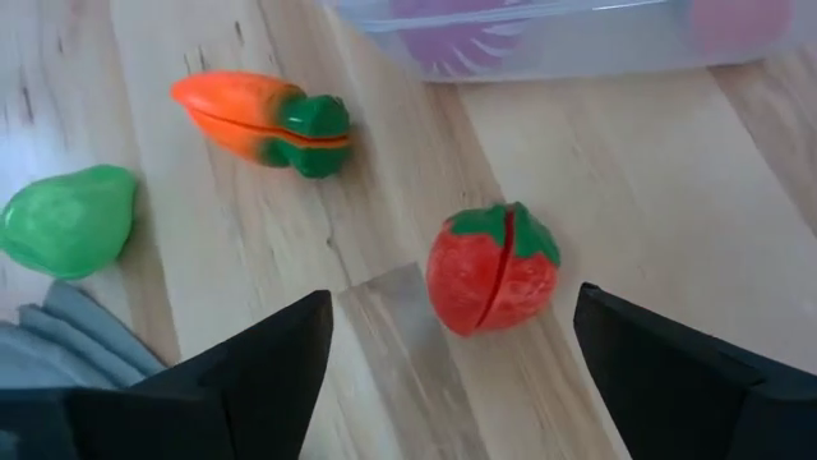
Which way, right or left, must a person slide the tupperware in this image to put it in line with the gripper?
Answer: left
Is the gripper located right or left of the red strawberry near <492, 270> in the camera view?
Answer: left
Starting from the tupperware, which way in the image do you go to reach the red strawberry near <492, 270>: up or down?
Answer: down
